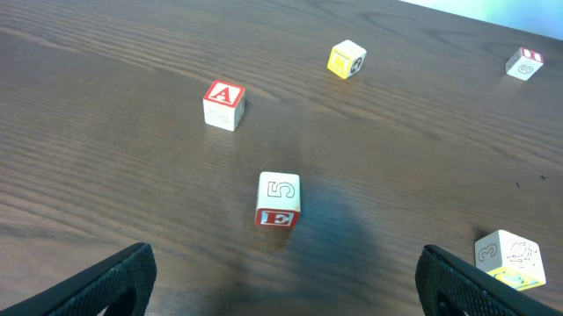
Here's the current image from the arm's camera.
Where, right or left, would the block near (507, 254) be in a left-right mirrored copy of the picture? -> Left.
If the photo were rotated 90 degrees clockwise, would the block near (507, 254) appear below or above the cube near (223, 99)? -> Below.
If we keep only the pixel columns to the right of the cube near (223, 99)'s center, is the drawing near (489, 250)'s center kept? -> Yes.
